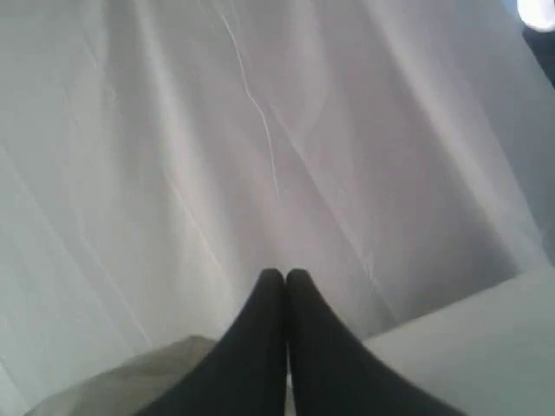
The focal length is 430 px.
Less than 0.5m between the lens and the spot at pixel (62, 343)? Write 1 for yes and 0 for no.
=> 0
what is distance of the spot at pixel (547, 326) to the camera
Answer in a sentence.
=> The spot at pixel (547, 326) lies at roughly 0.487m from the camera.
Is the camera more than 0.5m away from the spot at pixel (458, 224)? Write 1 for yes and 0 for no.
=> 1
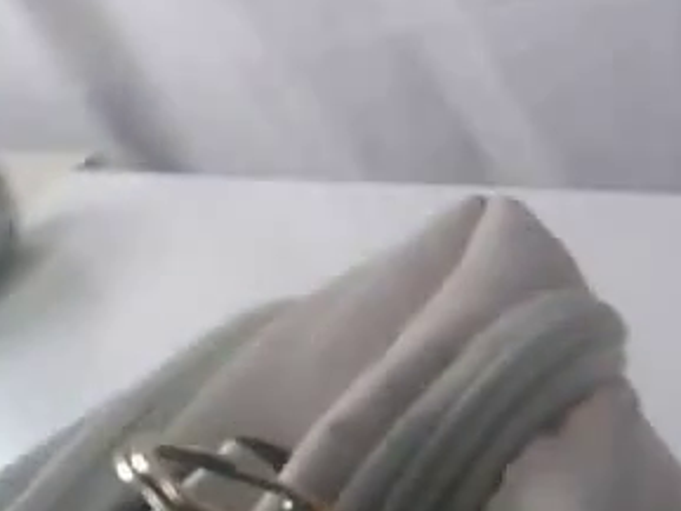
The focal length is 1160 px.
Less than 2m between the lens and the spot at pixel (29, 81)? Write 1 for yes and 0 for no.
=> 1
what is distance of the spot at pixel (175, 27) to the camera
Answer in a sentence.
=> The spot at pixel (175, 27) lies at roughly 0.907m from the camera.
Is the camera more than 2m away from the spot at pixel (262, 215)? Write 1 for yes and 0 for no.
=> 0
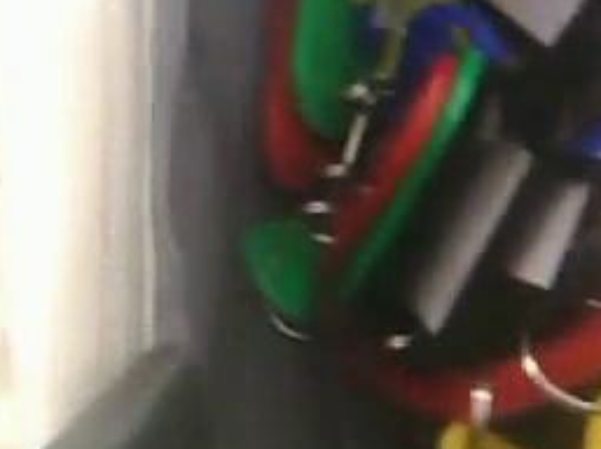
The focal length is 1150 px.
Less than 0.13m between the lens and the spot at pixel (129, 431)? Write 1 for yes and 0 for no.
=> 1
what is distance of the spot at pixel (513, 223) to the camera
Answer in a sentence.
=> The spot at pixel (513, 223) lies at roughly 0.164m from the camera.
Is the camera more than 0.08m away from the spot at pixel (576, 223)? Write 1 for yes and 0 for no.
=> 1
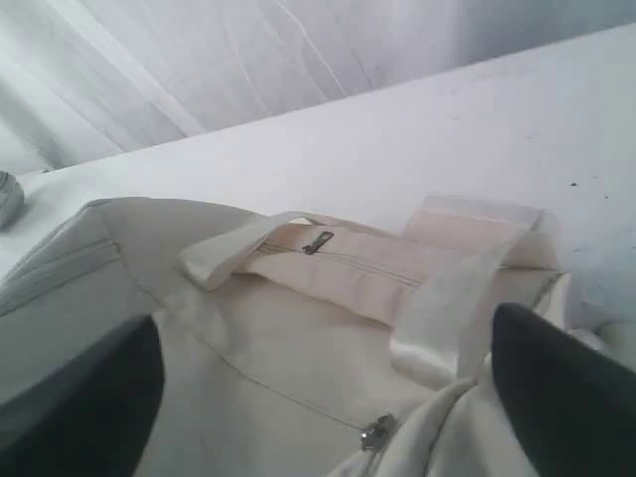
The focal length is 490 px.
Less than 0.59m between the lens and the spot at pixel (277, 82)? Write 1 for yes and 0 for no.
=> 0
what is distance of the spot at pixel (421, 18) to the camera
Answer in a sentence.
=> The spot at pixel (421, 18) lies at roughly 0.632m from the camera.
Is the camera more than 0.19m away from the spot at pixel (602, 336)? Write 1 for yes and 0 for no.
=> 1
